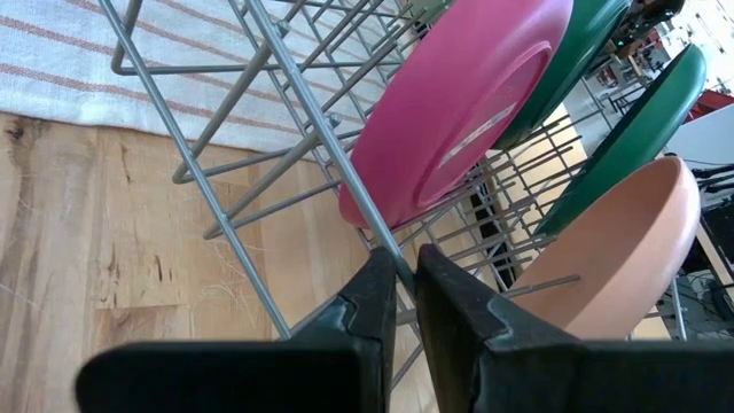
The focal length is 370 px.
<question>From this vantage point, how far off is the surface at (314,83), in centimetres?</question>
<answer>36.4 cm</answer>
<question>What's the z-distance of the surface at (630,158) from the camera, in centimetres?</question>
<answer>33.3 cm</answer>
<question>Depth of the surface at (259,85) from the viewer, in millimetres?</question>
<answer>314 mm</answer>
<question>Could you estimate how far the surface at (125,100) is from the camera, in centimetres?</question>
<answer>23.3 cm</answer>
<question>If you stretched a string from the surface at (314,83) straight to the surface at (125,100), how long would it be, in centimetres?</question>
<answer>17.4 cm</answer>
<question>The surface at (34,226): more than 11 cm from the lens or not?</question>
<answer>Yes</answer>
